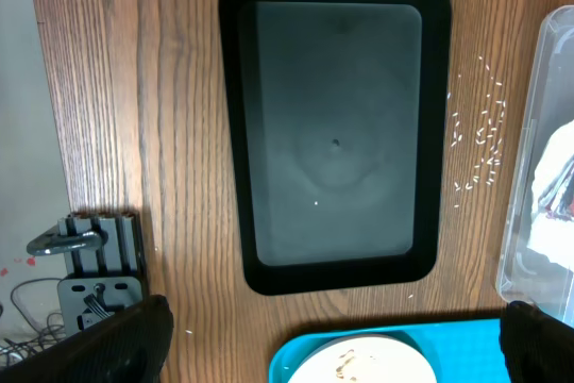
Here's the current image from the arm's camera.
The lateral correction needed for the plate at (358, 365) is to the right.
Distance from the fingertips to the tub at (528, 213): 349 mm.
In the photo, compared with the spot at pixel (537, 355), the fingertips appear higher.
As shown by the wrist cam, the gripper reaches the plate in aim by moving down.
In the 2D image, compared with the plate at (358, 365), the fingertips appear higher.
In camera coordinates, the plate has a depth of 395 mm.
